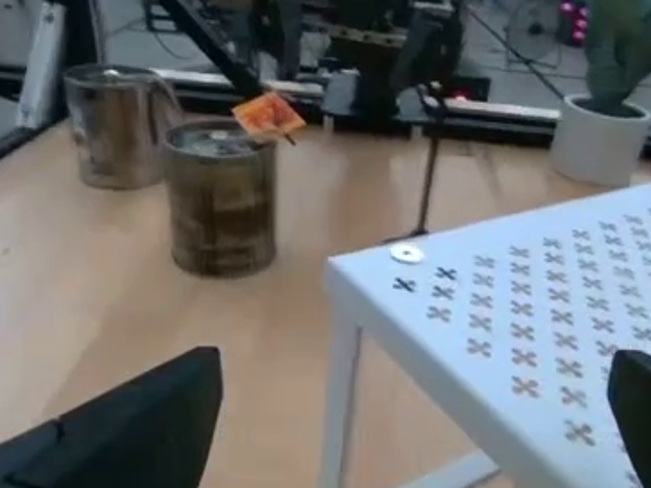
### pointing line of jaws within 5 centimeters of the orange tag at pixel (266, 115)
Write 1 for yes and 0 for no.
0

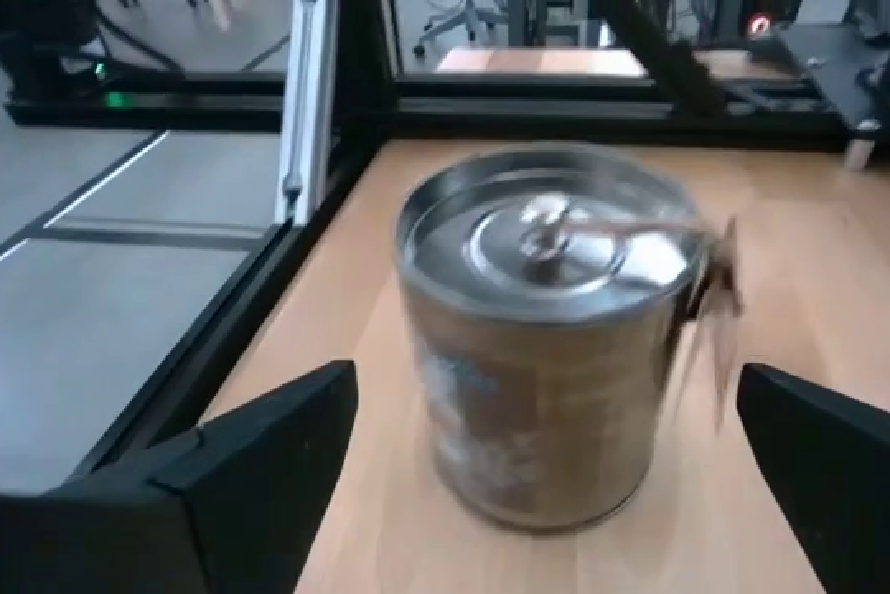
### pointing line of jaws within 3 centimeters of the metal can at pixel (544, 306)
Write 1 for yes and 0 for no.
1

